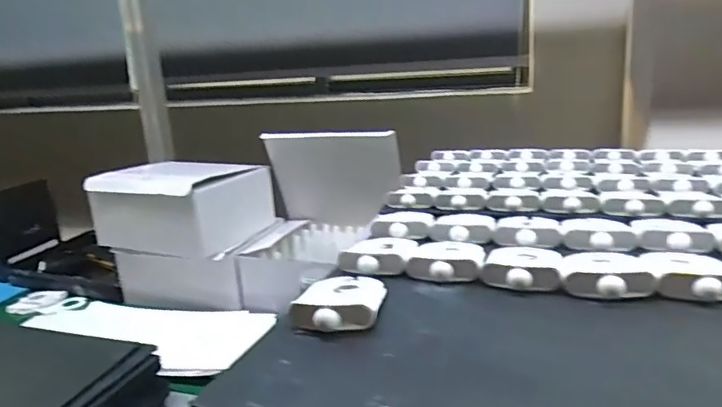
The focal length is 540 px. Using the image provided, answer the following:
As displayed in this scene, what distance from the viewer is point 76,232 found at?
1270 mm

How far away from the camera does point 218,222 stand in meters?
0.866

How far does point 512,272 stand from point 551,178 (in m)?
0.320

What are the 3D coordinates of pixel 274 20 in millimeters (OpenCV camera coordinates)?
(-203, -431, 1282)

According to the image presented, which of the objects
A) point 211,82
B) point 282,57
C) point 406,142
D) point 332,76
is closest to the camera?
point 211,82

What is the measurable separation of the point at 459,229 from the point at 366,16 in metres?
1.084

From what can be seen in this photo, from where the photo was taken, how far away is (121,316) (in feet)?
3.547

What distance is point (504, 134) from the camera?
1713mm

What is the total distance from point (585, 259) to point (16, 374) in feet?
3.117

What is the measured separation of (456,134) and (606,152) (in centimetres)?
95.8

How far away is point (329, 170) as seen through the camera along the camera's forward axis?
100.7cm

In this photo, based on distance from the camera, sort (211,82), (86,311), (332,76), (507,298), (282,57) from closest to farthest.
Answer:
(507,298)
(86,311)
(211,82)
(282,57)
(332,76)

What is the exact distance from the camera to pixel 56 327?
3.162 feet

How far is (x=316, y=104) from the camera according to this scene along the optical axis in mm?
1512

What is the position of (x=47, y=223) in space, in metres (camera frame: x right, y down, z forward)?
(-0.662, 0.043, 1.150)

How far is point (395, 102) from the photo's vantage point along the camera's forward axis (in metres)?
1.642

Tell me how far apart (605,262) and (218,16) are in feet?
3.221

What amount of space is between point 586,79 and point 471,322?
4.546ft

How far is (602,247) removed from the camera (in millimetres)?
452

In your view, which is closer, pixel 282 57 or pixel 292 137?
pixel 292 137

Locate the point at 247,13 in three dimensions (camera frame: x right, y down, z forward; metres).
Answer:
(-0.253, -0.425, 1.218)

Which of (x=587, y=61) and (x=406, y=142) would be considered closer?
(x=587, y=61)

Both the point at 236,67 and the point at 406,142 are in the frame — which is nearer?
the point at 236,67
